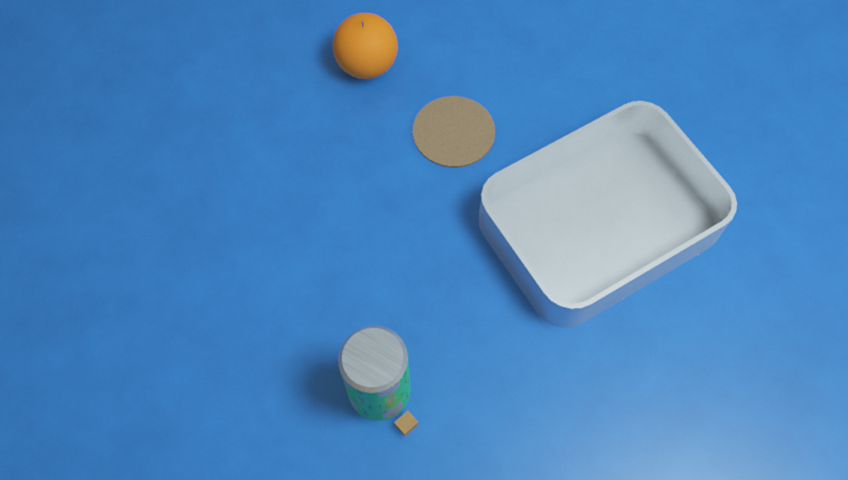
Q1. Estimate the camera's range to the block @ (406, 423). Tell me briefly.
A1. The camera is 87.9 cm from the block @ (406, 423).

Q2. Would you say the bin @ (604, 212) lies more than 200 cm from where the camera is? Reply YES or NO.
A2. NO.

Q3. At what distance from the camera does the coaster @ (453, 131) appear? Tell me briefly.
A3. About 104.1 cm from the camera.

Q4. Estimate, in the real 3D scene, the distance from the coaster @ (453, 131) to the block @ (406, 423). Tell me briefly.
A4. Close to 36.7 cm.

Q5. Estimate the camera's range to point (481, 3). Tell me briefly.
A5. Approximately 113.1 cm.

Q6. distance point (481, 3) and the can @ (375, 372)
Tell me briefly.
A6. Around 57.1 cm.

